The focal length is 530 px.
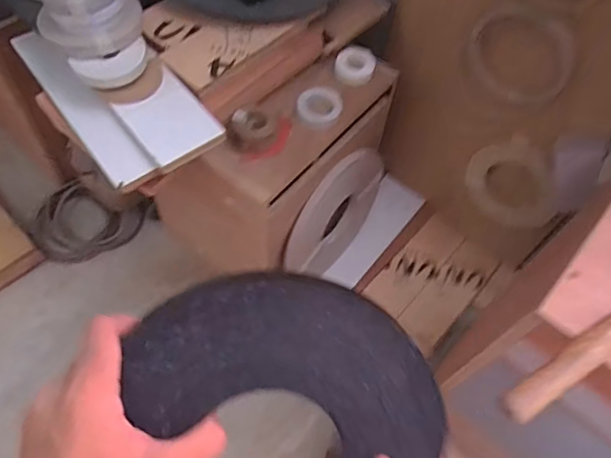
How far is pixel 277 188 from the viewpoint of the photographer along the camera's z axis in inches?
41.81

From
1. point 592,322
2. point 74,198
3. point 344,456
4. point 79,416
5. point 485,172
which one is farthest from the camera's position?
point 74,198

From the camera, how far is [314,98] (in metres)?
1.146

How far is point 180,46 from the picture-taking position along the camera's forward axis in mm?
1081

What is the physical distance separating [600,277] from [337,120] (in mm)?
640

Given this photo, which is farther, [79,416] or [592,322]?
[592,322]

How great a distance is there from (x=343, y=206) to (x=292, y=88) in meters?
0.371

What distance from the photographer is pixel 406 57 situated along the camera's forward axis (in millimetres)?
1381

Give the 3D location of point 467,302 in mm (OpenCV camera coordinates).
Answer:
(488, 222, 1591)

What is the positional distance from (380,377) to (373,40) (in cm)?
122.5

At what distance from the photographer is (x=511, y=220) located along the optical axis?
1.512 metres

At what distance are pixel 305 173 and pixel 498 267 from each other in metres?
0.790

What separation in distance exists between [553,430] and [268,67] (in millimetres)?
896

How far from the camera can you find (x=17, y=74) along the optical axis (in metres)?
1.244

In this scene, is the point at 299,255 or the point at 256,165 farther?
the point at 299,255

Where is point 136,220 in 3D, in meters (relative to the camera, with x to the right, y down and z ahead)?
(-0.525, -0.027, 1.637)

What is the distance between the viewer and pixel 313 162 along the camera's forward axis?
1.140 m

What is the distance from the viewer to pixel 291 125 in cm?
110.4

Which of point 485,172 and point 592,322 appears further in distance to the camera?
point 485,172

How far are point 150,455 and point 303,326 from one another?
0.358ft

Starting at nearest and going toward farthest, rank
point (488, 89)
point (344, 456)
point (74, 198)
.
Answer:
point (344, 456)
point (488, 89)
point (74, 198)

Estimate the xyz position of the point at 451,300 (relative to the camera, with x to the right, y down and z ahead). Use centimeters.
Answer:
(44.1, 21.7, 159.2)

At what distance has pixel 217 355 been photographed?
0.311m
